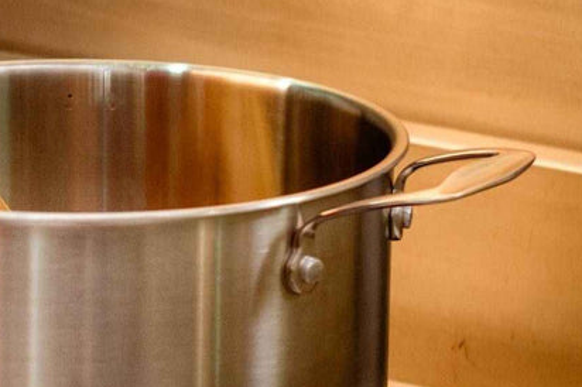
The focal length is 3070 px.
Operator: The point at <215, 9> closer than the stainless steel pot? (Y/N)
Robot: N
Operator: I'd like the distance from the camera to the pot handle at <403, 204>. In meters, please. Reply in plain English.
Robot: Roughly 1.124 m.
Operator: i need the depth for the pot rim
In meters, please. Reply in plain English.
Robot: Somewhere near 1.072 m.
Operator: Could you estimate how far the point at <349, 237> is from the camera (meters)? Reply in plain English.
Robot: It's roughly 1.130 m from the lens.
Operator: From the camera, how far is the point at <187, 232> (meters)? Reply in plain English.
Robot: The point at <187, 232> sits about 1.081 m away.
Operator: The point at <269, 377> is how far from the camera (meters)? Reply in plain English.
Robot: It's about 1.119 m away.
